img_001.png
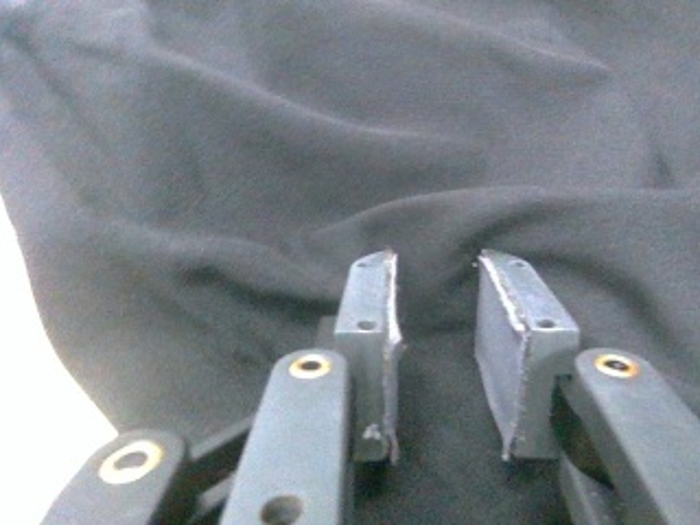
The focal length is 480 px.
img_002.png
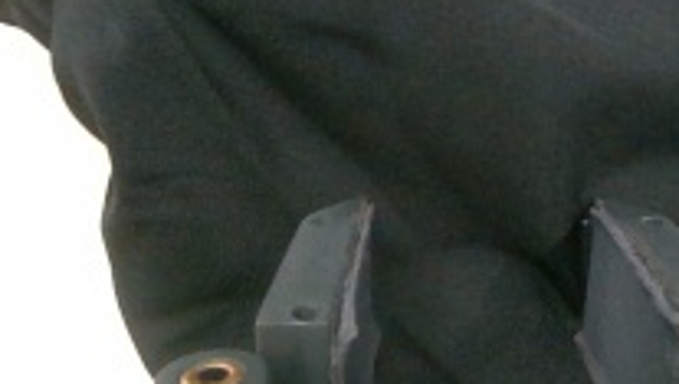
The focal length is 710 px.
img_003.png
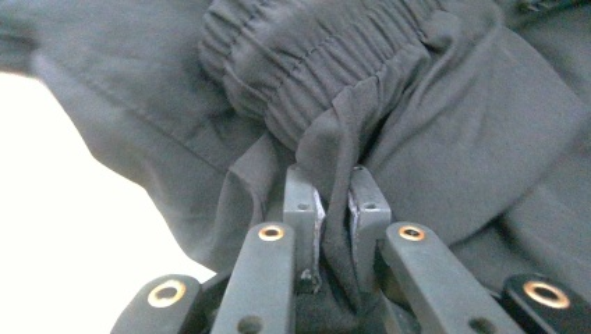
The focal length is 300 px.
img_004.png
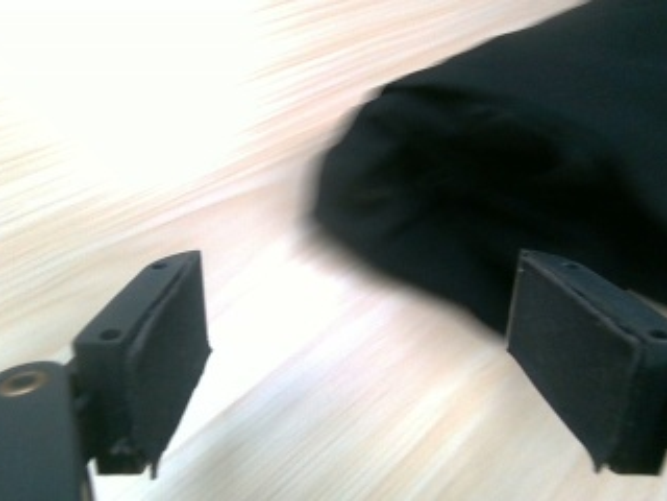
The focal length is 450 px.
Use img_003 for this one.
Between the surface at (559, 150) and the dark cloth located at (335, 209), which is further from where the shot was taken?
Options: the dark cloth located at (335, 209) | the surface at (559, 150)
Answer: the surface at (559, 150)
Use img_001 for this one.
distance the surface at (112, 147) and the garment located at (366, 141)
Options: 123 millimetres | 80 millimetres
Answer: 80 millimetres
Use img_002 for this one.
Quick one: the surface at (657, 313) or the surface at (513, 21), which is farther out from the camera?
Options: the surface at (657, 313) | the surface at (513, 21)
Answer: the surface at (513, 21)
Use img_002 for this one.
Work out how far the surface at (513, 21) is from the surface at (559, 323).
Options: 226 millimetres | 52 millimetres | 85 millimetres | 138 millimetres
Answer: 52 millimetres
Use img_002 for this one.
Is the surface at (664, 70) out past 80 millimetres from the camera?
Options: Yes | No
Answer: Yes
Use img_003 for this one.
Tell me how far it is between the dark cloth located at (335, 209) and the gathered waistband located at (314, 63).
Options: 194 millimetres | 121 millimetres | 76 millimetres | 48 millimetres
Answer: 48 millimetres
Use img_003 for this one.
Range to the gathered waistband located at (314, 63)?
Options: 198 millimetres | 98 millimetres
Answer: 98 millimetres
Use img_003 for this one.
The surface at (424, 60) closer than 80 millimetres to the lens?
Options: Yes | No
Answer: No
